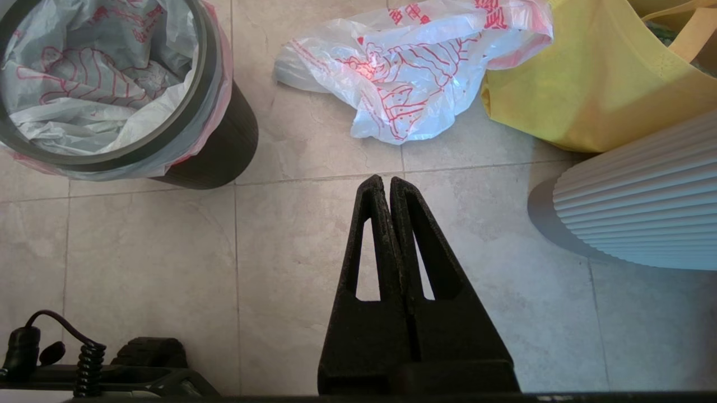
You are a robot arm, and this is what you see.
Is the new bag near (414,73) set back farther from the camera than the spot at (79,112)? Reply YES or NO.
YES
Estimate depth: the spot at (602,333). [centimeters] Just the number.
59
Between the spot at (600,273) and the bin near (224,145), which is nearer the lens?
bin near (224,145)
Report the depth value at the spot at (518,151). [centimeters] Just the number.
64
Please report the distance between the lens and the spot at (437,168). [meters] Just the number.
0.64
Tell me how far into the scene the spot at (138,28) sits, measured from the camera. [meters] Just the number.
0.46
